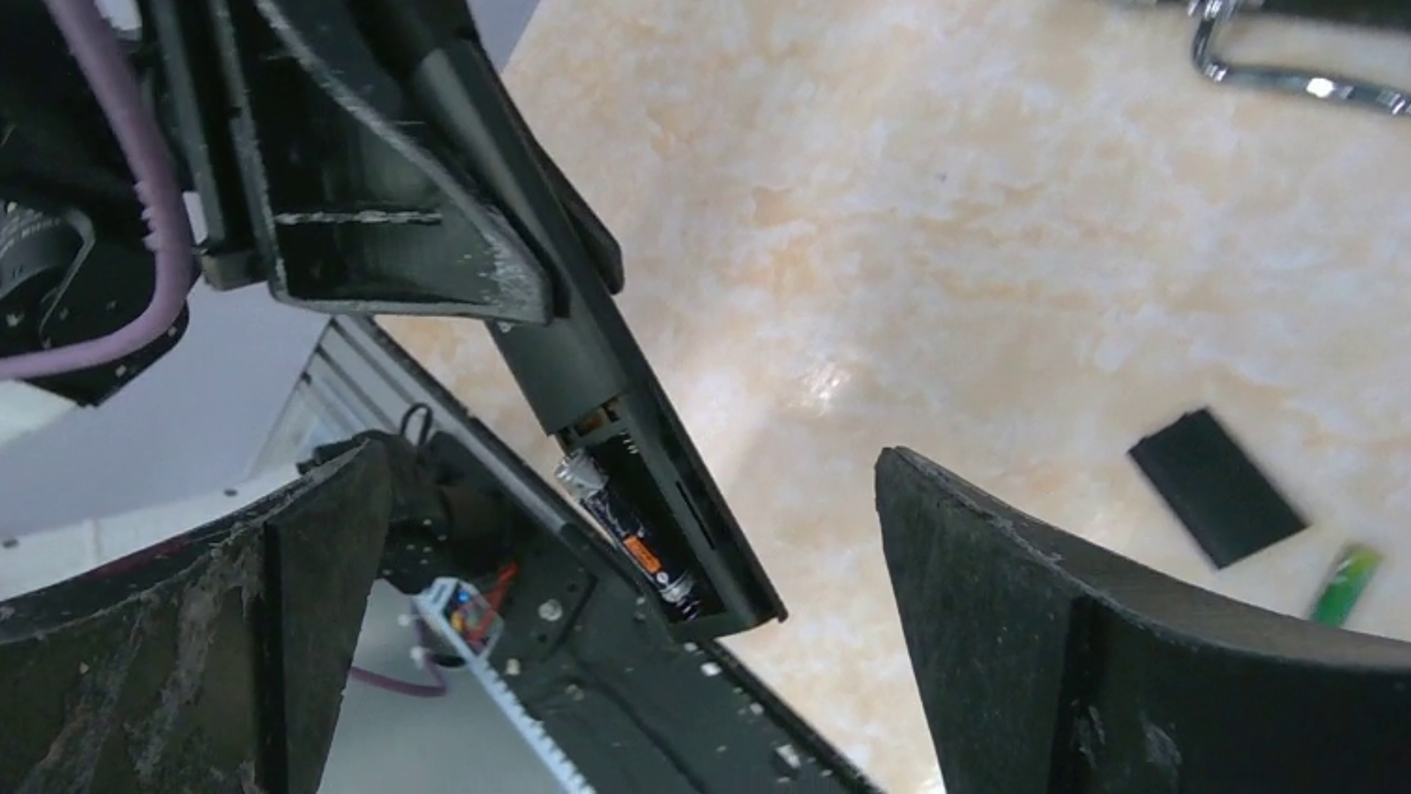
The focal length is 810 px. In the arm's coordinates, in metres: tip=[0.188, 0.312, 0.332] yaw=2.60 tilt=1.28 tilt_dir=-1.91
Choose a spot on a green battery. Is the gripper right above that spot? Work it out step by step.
Green battery: pixel (1359, 560)
Where the gripper would land: (724, 490)
Error right in the image: about 0.142 m
Error up in the image: about -0.002 m
Image right, in the arm's axes = (cos(yaw), sin(yaw)) = (cos(2.60), sin(2.60)) = (-0.857, 0.516)
Image up, in the arm's axes = (-sin(yaw), cos(yaw)) = (-0.516, -0.857)
Move = error right * image right + error up * image up = 0.142 * (-0.857, 0.516) + (-0.002) * (-0.516, -0.857) = (-0.121, 0.075) m
Goal = tip + move = (0.188, 0.312) + (-0.121, 0.075) = (0.067, 0.387) m
Distance to move = sqrt((-0.121)^2 + 0.075^2) = 0.142 m
Lined up (within 0.02 m)? 0.142 >= 0.02, so no
